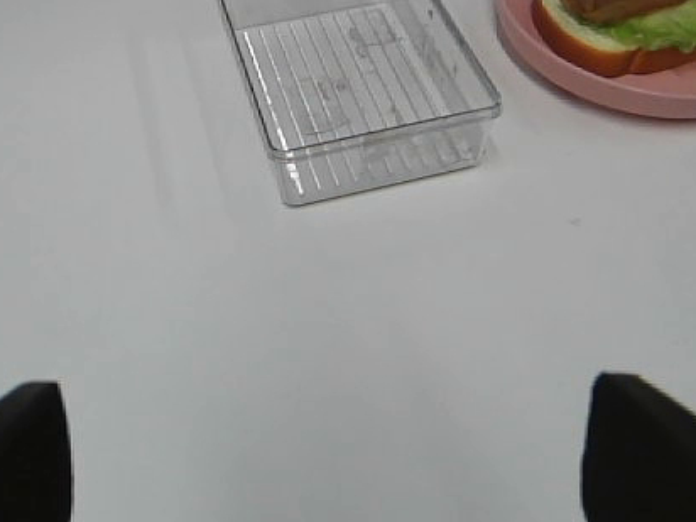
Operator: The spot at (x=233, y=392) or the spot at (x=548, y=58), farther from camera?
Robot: the spot at (x=548, y=58)
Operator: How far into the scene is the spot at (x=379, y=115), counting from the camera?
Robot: around 0.521 meters
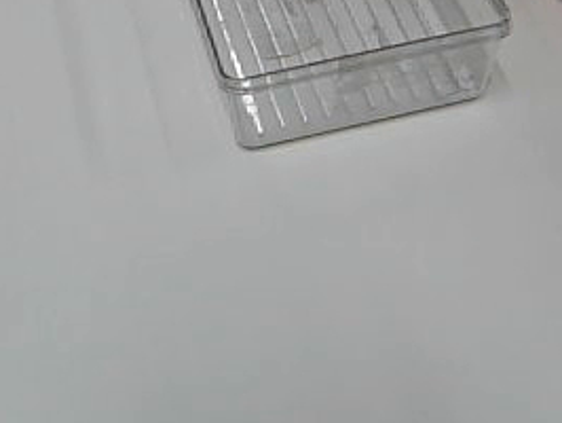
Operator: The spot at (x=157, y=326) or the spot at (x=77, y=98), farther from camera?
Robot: the spot at (x=77, y=98)
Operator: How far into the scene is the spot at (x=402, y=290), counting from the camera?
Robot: around 0.425 meters
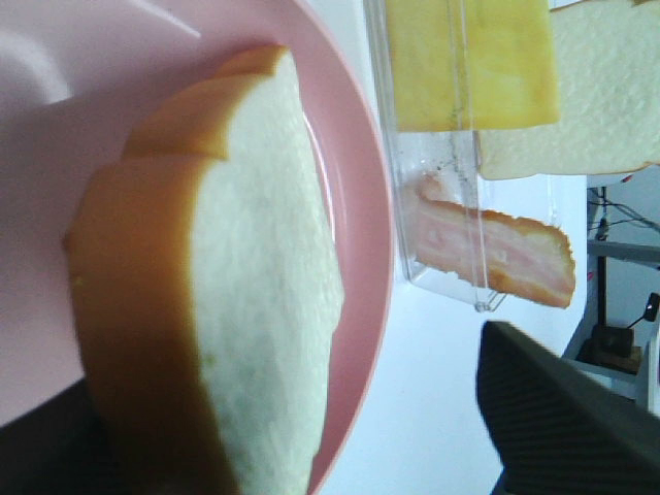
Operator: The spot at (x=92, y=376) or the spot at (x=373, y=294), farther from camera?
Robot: the spot at (x=373, y=294)
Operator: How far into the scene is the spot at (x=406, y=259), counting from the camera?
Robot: around 0.297 meters
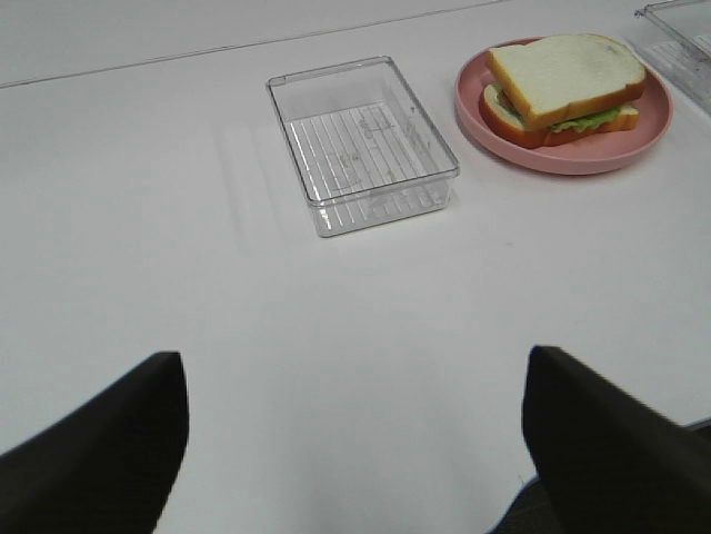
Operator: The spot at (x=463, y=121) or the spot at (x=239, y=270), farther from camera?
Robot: the spot at (x=463, y=121)
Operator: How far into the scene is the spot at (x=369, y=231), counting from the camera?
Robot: around 0.480 meters
